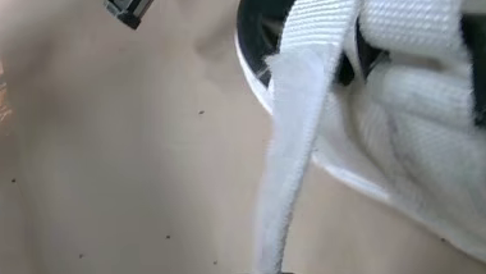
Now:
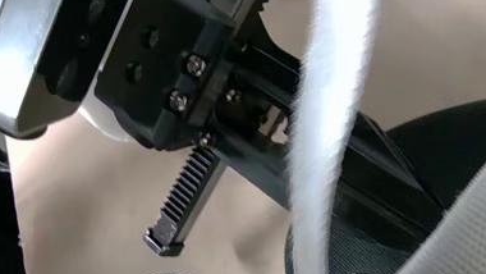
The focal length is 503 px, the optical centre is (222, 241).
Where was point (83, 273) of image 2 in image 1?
[40, 97]
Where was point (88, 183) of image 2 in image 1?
[54, 20]
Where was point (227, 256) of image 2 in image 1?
[189, 58]
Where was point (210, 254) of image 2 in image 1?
[172, 58]
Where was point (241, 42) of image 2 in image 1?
out of view
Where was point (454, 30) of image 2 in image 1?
out of view
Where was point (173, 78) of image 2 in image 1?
out of view
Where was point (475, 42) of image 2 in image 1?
out of view
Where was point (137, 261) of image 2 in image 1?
[98, 77]
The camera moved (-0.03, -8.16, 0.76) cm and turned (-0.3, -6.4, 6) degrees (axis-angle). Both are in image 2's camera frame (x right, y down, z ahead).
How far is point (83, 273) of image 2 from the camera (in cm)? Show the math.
Match in image 1: (40, 97)
Lens distortion: small
Without the rotation = (40, 97) rotated by (0.3, 6.4, -6) degrees = (88, 115)
Parallax in y = 115 - 273 = -158 px
Pixels from centre = 115 - 241 = -126 px
Depth = (focal length * move down - pixels from centre * move ahead) / parallax = (503 * (-8.16) - (-126) * 0.76) / (-158) = (-4104.48 - (-95.76)) / (-158) = -4008.72 / (-158) = 25.4 cm
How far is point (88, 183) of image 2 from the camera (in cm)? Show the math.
Match in image 1: (54, 20)
Lens distortion: small
Without the rotation = (54, 20) rotated by (0.3, 6.4, -6) degrees = (93, 39)
Parallax in y = 39 - 183 = -144 px
Pixels from centre = 39 - 241 = -202 px
Depth = (focal length * move down - pixels from centre * move ahead) / parallax = (503 * (-8.16) - (-202) * 0.76) / (-144) = (-4104.48 - (-153.52)) / (-144) = -3950.96 / (-144) = 27.4 cm
